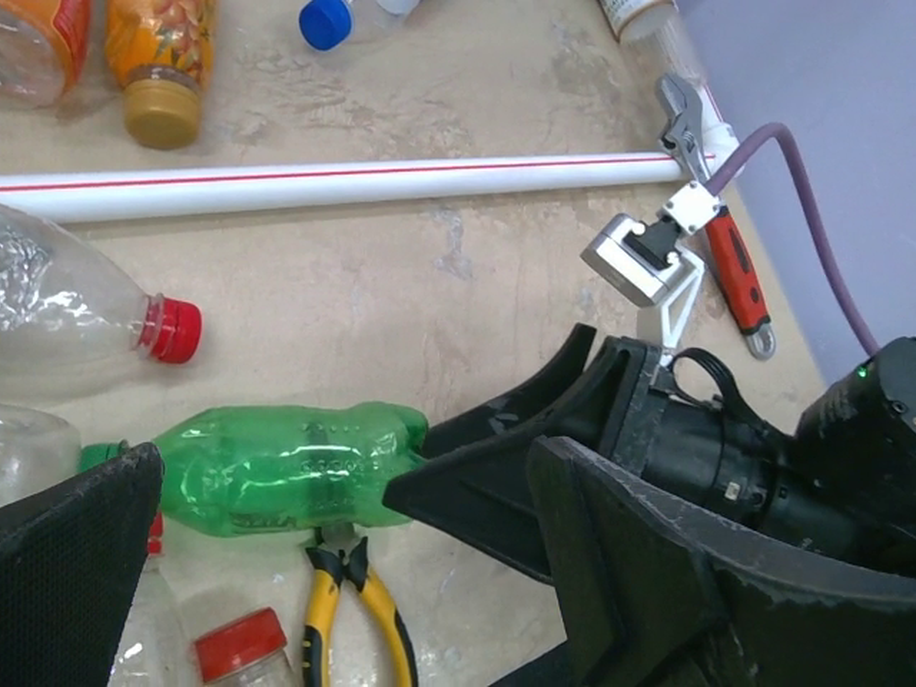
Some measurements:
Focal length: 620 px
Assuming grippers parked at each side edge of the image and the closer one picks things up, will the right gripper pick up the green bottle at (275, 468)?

no

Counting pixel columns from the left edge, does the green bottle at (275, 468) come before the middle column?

yes

